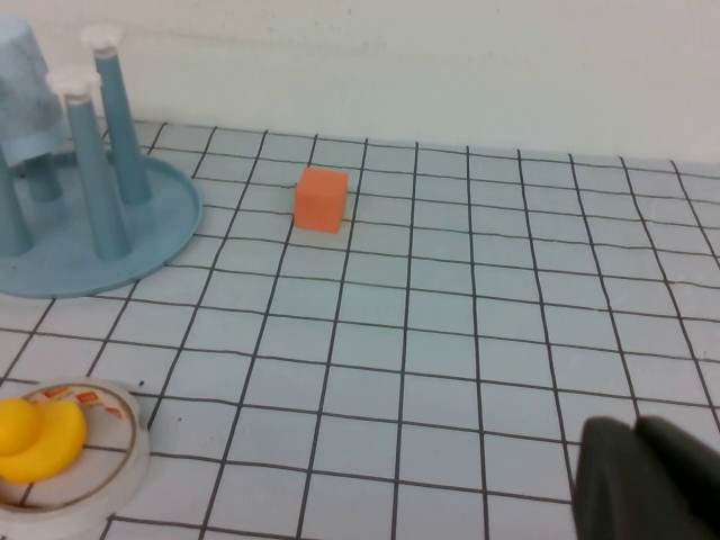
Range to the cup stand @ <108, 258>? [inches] Around 19.7 inches.
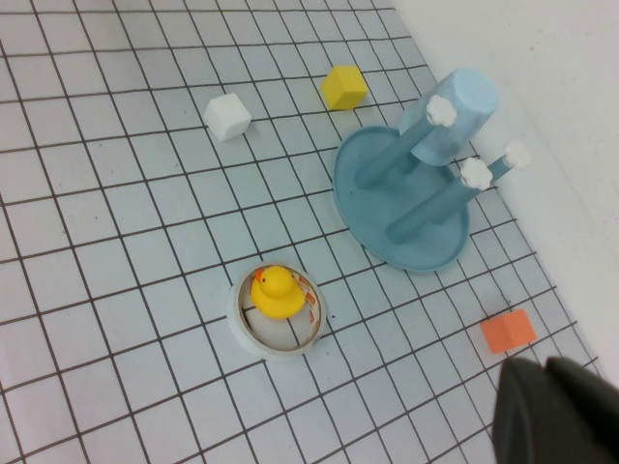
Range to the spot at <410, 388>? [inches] Around 23.0 inches.
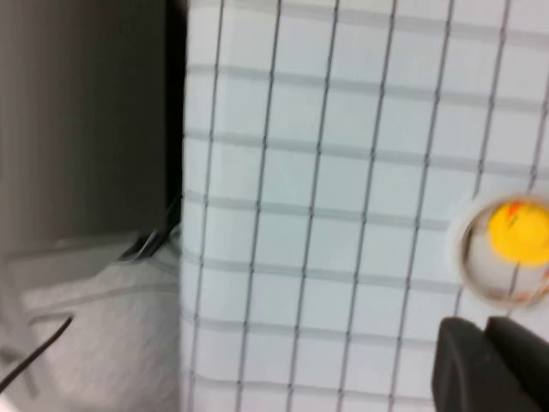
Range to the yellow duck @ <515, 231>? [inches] Around 14.2 inches.
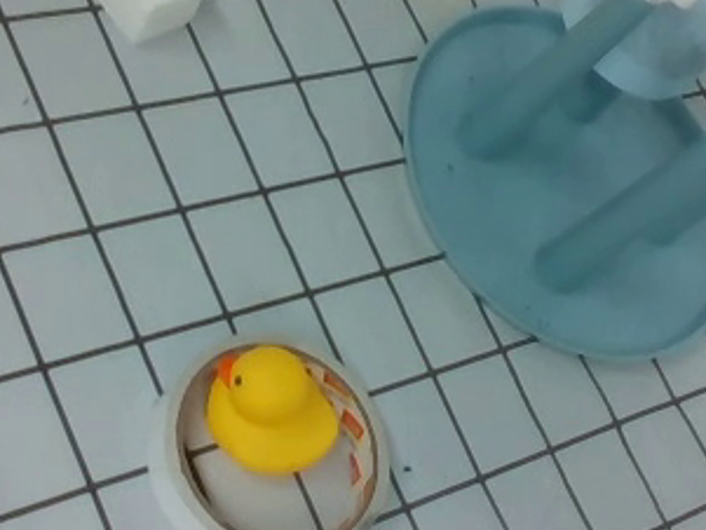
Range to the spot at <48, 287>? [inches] Around 20.9 inches.
